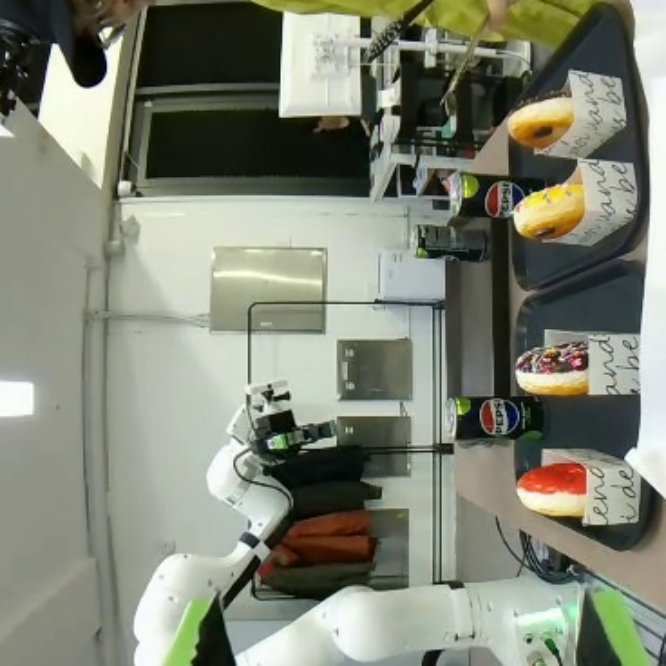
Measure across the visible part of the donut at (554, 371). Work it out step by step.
Real size ≈ 4.3 cm
Edges: (551, 346), (551, 395)
Size in pixels = 395 - 346 = 49 px
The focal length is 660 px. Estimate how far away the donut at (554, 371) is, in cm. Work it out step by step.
Depth = focal length × real size / size in pixels = 660 × 4.3 / 49 = 57.9 cm
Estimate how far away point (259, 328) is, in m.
2.980
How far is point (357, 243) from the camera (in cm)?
295.5
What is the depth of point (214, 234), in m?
2.935
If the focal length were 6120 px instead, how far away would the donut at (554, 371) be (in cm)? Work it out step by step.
Depth = focal length × real size / size in pixels = 6120 × 4.3 / 49 = 537.1 cm
